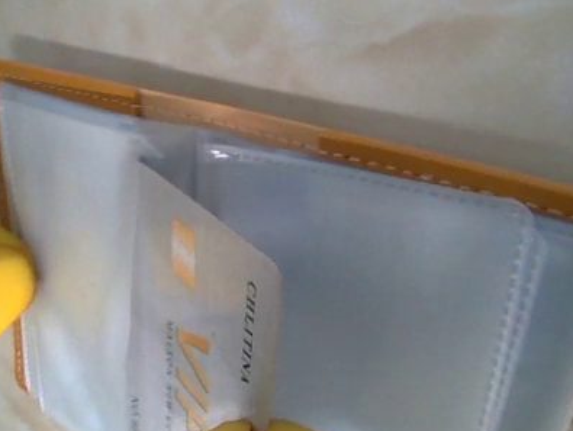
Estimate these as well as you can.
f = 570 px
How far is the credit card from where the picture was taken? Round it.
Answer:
0.11m
